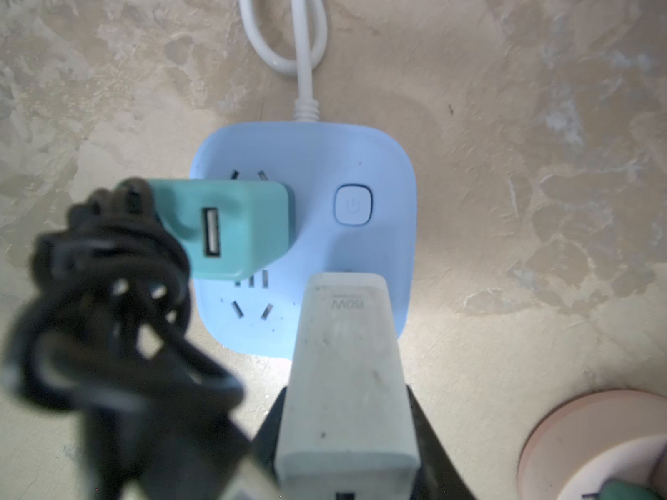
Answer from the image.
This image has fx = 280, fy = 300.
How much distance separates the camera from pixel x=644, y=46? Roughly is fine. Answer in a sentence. From where the picture was taken, pixel x=644, y=46 is about 12 cm away.
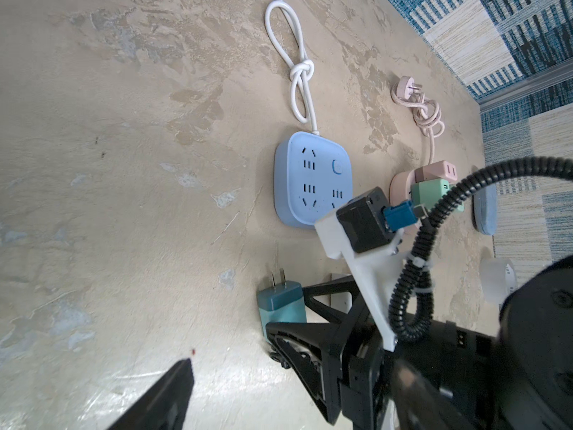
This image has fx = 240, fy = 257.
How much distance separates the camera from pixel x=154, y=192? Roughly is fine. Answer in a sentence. From where the picture was taken, pixel x=154, y=192 is about 20 cm away.
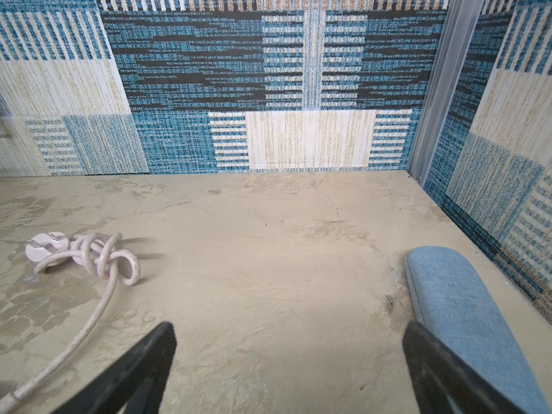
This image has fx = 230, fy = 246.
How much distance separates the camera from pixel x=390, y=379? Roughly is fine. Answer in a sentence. From where the picture was taken, pixel x=390, y=379 is about 18 cm away.
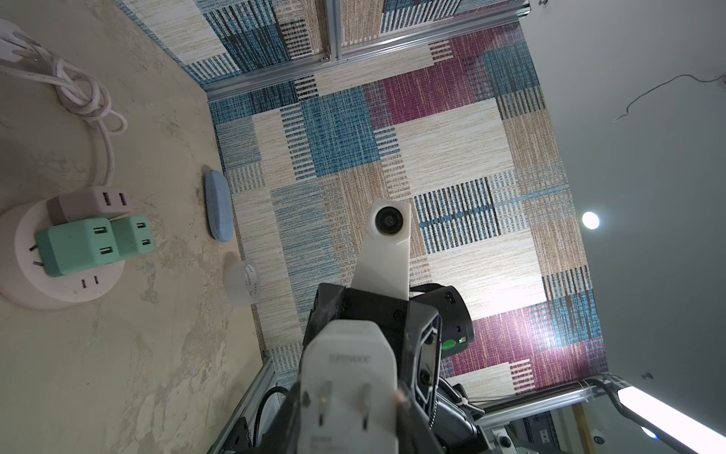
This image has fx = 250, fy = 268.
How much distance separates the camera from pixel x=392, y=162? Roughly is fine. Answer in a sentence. From where the picture was taken, pixel x=392, y=162 is about 73 cm away.
